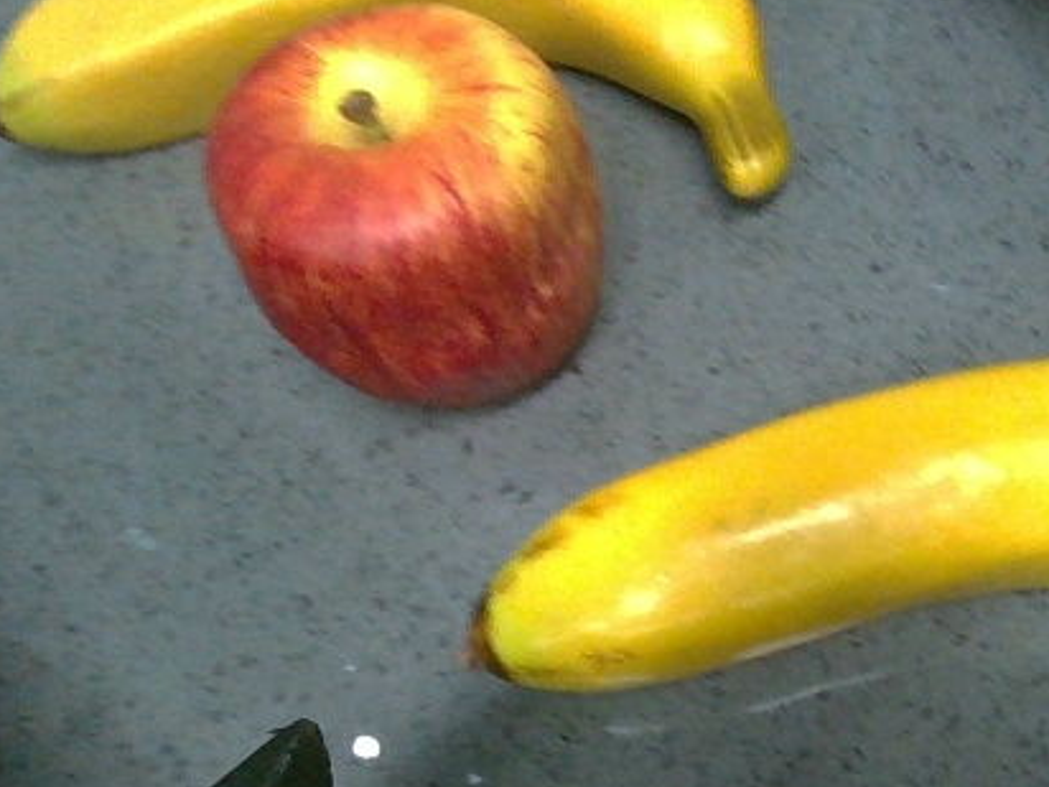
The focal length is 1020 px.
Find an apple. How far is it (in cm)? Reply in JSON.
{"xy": [403, 179], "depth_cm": 16.5}
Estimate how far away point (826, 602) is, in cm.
16.6
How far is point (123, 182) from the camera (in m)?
0.254
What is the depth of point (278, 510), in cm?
21.1
